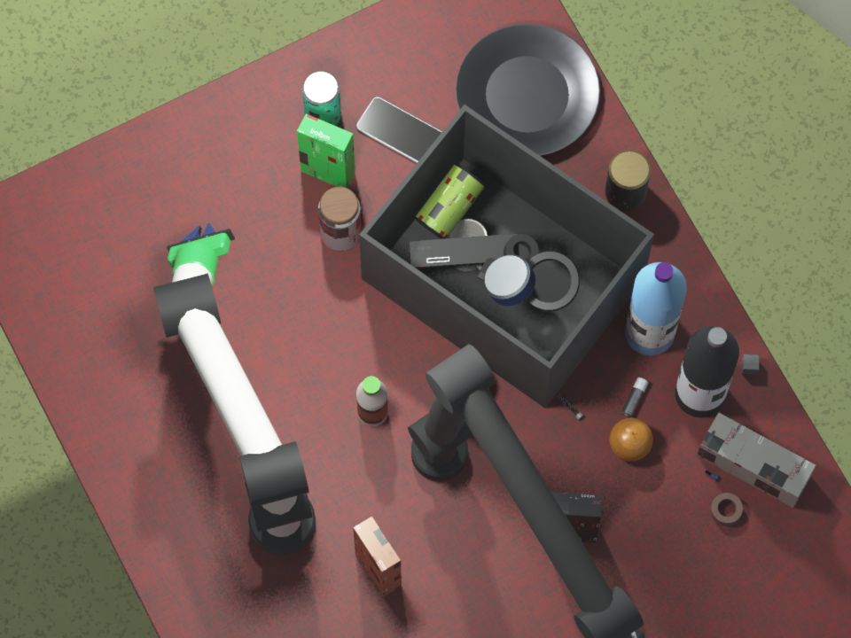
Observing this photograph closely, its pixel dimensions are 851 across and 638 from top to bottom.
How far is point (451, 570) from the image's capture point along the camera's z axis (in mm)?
4920

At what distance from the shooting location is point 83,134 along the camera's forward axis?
20.233ft

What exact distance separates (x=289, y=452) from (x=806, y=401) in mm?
1674

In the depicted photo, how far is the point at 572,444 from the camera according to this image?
196.63 inches

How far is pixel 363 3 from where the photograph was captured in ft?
20.573

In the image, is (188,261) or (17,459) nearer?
(188,261)

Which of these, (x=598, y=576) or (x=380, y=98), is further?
(x=380, y=98)

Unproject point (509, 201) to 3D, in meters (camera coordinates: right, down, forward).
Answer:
(0.149, -0.209, 5.140)

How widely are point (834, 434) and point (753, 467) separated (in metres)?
1.079

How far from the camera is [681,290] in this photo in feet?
15.826

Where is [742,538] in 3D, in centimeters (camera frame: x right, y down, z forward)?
(54.3, 37.6, 494.0)

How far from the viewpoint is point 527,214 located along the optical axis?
16.836ft

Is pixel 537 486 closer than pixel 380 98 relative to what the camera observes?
Yes

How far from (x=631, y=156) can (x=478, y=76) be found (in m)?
0.345

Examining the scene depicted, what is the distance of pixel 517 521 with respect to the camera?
4.949 metres

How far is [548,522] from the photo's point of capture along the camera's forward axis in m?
4.467

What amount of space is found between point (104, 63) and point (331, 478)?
1590 mm

